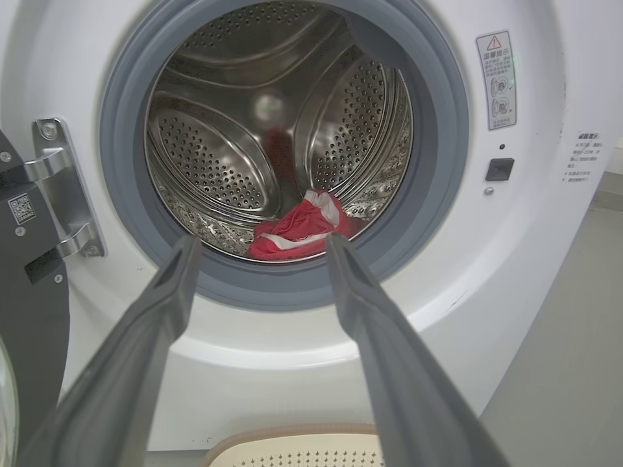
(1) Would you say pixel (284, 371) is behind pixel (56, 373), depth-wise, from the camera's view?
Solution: yes
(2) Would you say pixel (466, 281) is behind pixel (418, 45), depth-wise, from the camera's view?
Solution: yes
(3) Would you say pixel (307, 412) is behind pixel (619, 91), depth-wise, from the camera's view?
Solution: yes
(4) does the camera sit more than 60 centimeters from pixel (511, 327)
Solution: no
